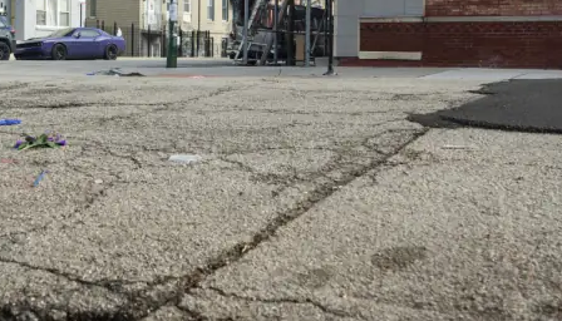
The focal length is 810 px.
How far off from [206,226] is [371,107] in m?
4.10

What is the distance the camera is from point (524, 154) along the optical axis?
5.20m

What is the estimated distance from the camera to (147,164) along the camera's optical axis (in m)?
5.05

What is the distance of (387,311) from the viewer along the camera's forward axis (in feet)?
9.31

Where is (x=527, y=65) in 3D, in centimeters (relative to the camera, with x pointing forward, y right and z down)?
(1738, 509, -198)

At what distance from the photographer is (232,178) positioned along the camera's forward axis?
4.66 meters

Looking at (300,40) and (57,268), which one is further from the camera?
(300,40)

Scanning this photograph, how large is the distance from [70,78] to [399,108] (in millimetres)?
7340

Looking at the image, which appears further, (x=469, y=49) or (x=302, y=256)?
(x=469, y=49)

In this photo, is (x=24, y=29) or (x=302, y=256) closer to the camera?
(x=302, y=256)

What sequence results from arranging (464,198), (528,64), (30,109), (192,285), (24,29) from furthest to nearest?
(24,29) → (528,64) → (30,109) → (464,198) → (192,285)

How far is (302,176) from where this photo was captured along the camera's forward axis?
4.70 m

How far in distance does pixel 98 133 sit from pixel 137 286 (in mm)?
3360

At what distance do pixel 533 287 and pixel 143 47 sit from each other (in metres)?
43.9

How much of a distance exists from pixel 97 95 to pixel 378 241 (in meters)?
6.03

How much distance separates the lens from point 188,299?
2.91m

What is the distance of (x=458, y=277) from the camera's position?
313 cm

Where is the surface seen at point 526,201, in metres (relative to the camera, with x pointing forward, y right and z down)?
(4.14, 1.20, 0.20)

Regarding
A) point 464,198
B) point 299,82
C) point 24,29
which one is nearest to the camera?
point 464,198

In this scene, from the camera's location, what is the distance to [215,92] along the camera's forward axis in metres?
9.49

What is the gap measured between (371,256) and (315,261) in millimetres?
240

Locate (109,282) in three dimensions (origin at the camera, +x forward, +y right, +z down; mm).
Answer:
(3065, -659, 472)

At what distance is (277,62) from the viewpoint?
23.7 metres
